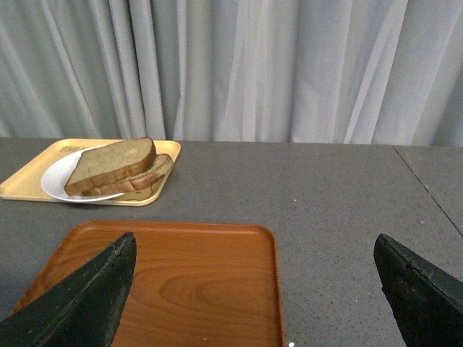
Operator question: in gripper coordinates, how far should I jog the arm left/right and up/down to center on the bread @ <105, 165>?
0.220 m left, 0.154 m down
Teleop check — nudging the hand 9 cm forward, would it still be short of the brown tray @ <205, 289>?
yes
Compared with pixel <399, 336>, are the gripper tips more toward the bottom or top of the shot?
top
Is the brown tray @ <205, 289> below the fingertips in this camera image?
yes
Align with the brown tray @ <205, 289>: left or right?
left
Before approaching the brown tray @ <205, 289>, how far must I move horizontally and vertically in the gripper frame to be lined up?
0.042 m left, 0.230 m down
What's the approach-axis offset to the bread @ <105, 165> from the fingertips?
0.347 m
